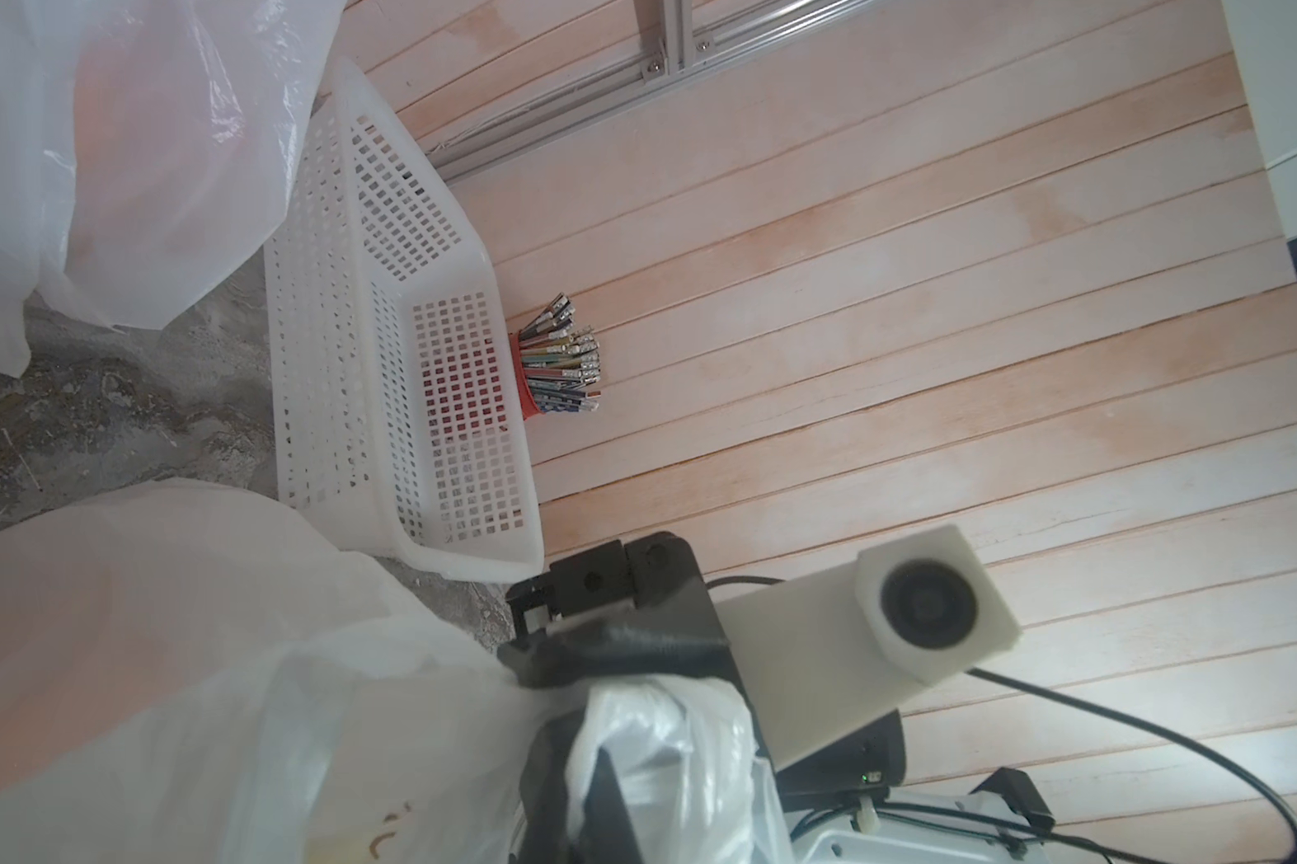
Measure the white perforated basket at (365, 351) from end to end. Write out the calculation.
True span ≈ 31.9 cm
Endpoints: (335, 82), (420, 568)
Apparent span = sqrt((420 - 335)^2 + (568 - 82)^2) = 493 px
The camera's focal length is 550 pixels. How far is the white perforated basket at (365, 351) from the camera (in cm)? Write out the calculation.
Distance = focal length * true span / apparent span = 550 * 31.9 / 493 = 35.6 cm
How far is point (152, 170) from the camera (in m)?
0.219
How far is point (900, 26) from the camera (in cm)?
64.0
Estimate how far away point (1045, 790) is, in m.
0.648
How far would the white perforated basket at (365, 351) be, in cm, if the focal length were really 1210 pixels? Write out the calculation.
Distance = focal length * true span / apparent span = 1210 * 31.9 / 493 = 78.3 cm
